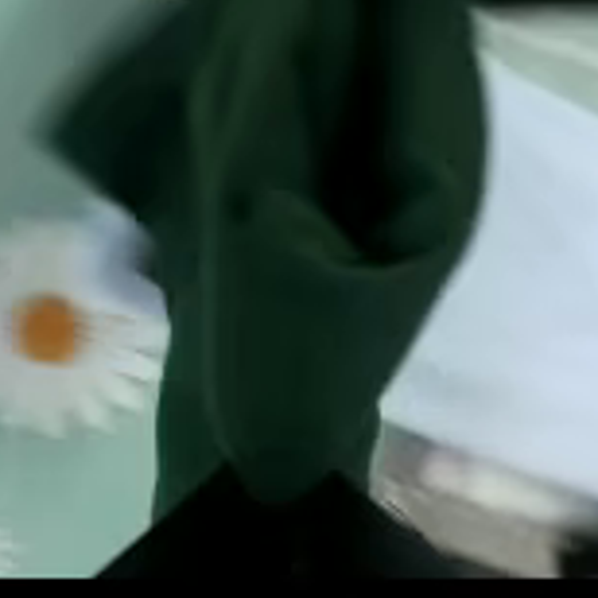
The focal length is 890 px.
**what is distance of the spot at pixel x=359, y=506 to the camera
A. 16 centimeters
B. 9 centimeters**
A

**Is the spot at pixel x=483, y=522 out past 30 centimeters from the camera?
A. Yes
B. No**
A

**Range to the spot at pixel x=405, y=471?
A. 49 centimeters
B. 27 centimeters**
A

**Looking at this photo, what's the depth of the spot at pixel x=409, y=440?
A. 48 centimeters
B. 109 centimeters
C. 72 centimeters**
A

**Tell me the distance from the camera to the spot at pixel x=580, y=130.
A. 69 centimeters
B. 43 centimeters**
B

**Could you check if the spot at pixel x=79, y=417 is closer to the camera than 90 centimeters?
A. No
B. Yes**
B

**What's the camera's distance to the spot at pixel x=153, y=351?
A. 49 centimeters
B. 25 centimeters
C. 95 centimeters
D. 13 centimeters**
A

